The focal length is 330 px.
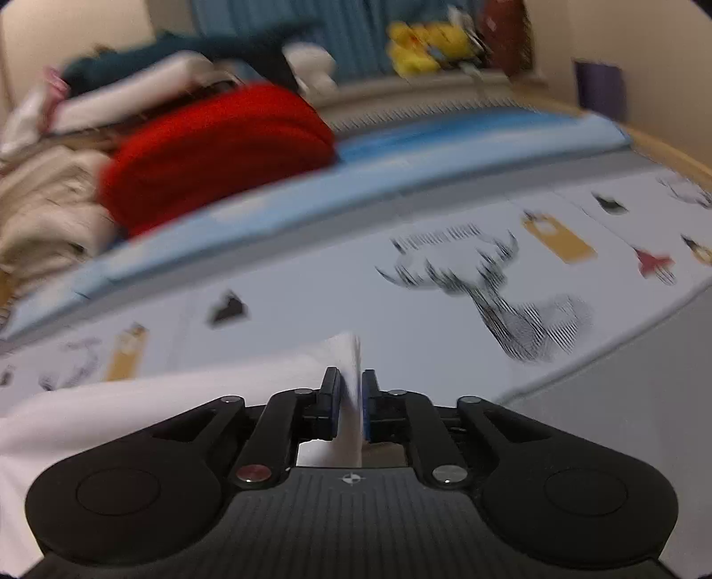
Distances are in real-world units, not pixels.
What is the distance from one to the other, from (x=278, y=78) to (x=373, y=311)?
761 millimetres

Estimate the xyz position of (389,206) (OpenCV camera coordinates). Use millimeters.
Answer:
(61, -153, 540)

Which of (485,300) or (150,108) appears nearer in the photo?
(485,300)

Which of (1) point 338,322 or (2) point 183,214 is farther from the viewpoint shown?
(2) point 183,214

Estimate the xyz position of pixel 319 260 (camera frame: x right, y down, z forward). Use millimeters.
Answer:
(-47, -52, 459)

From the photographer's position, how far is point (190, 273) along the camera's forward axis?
1.728ft

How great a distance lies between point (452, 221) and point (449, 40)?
109.1cm

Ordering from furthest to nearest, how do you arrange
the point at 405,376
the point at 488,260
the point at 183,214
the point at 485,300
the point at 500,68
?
the point at 500,68, the point at 183,214, the point at 488,260, the point at 485,300, the point at 405,376

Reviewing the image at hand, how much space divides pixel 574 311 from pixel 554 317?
26 mm

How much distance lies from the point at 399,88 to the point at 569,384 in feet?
3.966

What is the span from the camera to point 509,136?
63.6 cm

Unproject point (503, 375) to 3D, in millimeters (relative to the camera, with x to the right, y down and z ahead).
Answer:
(128, 66, 256)

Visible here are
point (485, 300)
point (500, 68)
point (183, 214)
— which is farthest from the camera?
point (500, 68)

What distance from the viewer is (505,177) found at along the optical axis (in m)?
0.547

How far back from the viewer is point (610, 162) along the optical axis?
1.775 ft

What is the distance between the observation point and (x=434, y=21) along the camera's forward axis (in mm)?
1405

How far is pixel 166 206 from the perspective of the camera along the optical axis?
691 millimetres

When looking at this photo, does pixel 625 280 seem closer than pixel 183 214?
Yes

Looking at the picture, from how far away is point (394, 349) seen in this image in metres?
0.309

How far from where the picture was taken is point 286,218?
0.573 meters

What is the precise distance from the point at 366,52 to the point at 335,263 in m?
1.671

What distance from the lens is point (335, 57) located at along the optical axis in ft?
4.861

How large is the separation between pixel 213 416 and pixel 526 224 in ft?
1.517
